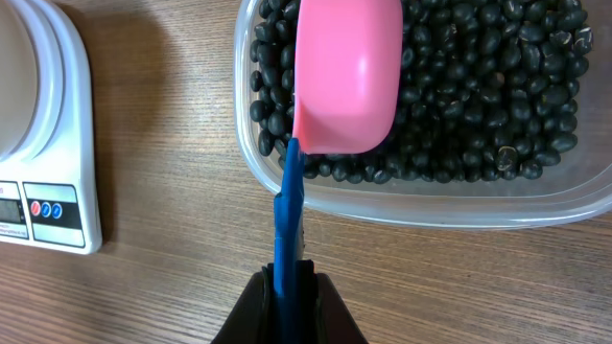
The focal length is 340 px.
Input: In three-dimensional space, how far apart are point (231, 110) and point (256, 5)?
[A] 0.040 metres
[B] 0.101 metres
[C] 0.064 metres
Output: B
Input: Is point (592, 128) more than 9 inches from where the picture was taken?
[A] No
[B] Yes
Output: A
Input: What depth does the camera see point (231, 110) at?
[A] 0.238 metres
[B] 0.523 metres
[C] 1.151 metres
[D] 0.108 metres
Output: A
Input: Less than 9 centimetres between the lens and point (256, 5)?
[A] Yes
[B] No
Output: B
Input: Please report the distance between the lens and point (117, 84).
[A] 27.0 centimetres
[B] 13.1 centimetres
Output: A
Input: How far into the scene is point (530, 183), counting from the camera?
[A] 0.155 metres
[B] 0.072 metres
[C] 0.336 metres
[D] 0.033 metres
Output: A
